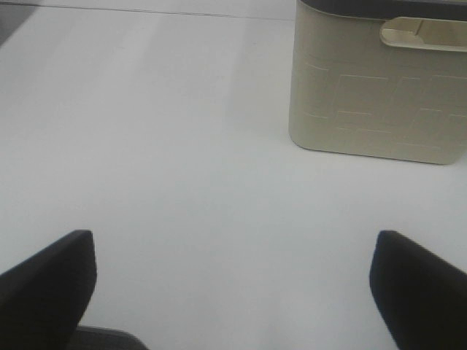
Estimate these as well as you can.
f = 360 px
How far is the beige bin at (380, 94) displaced sideways from the gripper fingers? Use m.
0.156 m right
Would moving the gripper 0.1 m in its pointing direction leave it still before the beige bin at (380, 94)? True or false?
true
